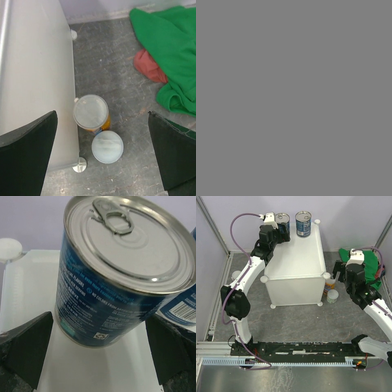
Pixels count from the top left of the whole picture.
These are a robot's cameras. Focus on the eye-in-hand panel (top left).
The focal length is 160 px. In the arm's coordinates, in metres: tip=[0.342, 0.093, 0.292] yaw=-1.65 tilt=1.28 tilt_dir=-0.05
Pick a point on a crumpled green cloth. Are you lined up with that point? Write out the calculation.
Crumpled green cloth: pixel (186, 53)
Going straight down, the gripper lands at: (112, 143)
Error right in the picture ≈ 0.185 m
Error up in the picture ≈ 0.207 m
Picture right, in the arm's axes = (cos(yaw), sin(yaw)) = (cos(-1.65), sin(-1.65)) = (-0.079, -0.997)
Picture up, in the arm's axes = (-sin(yaw), cos(yaw)) = (0.997, -0.079)
Move = error right · picture right + error up · picture up = 0.185 · (-0.079, -0.997) + 0.207 · (0.997, -0.079) = (0.192, -0.201) m
New position = tip + move = (0.342, 0.093) + (0.192, -0.201) = (0.534, -0.108) m
Distance to move = √(0.192² + (-0.201)²) = 0.278 m
Lined up (within 0.02 m)? 0.278 ≥ 0.02, so no
